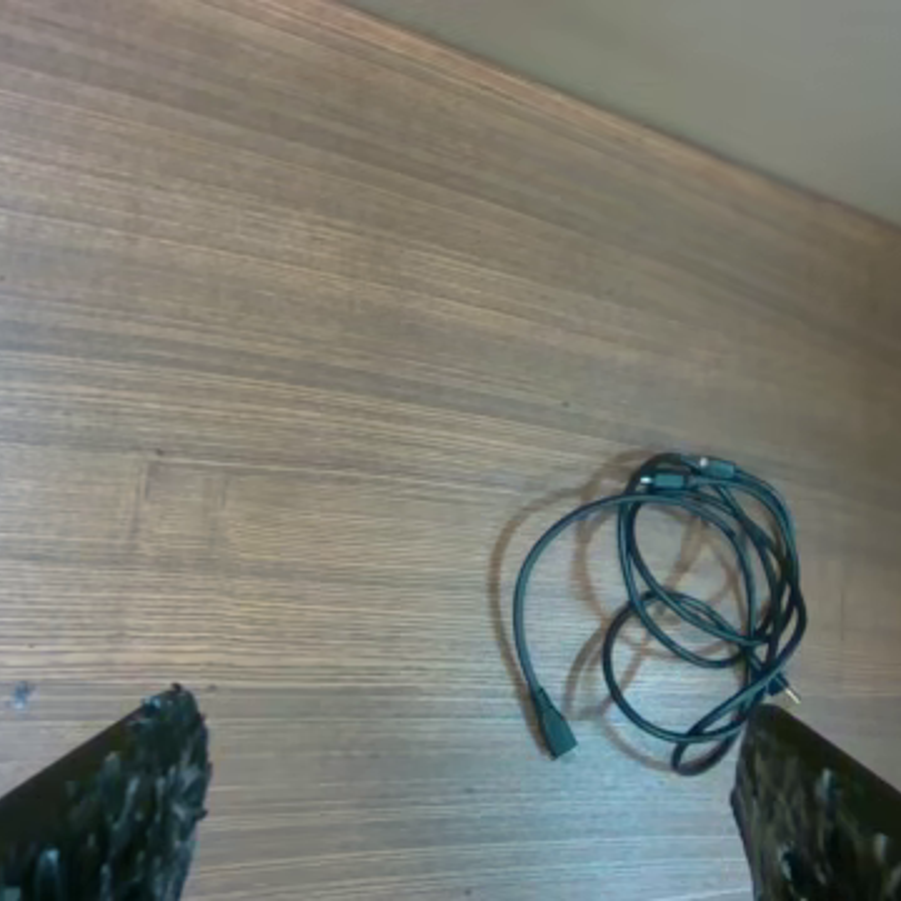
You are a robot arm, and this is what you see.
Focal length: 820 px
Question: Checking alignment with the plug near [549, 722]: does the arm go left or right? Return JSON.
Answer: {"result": "right"}

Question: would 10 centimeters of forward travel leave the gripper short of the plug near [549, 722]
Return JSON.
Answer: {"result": true}

